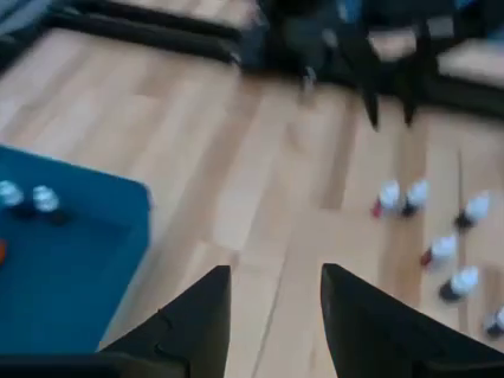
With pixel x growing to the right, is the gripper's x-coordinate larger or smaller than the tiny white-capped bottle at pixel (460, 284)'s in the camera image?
smaller
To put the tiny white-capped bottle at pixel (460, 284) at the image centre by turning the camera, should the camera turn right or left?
right
